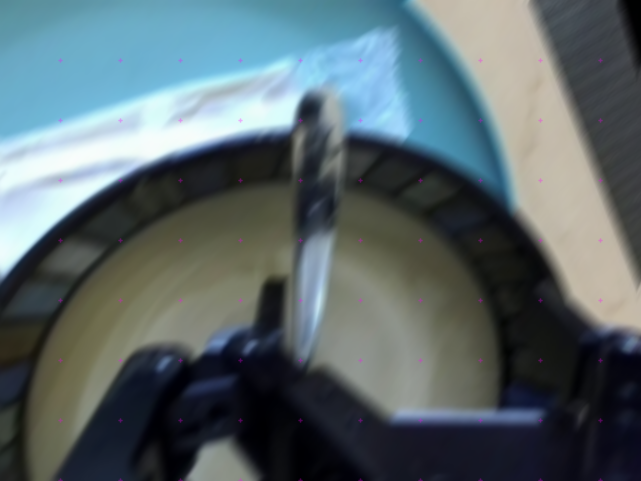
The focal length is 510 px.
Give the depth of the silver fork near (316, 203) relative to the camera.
0.137 m
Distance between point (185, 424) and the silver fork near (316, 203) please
0.063 m
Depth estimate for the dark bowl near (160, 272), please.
0.173 m
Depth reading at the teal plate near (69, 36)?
0.171 m
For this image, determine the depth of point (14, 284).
0.125 m
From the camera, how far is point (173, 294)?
0.181 m
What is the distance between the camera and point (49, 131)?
0.169 m
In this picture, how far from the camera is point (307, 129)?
0.129 m
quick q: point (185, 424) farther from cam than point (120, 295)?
no
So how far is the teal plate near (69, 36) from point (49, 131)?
0.033 m
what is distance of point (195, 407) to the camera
0.111 m
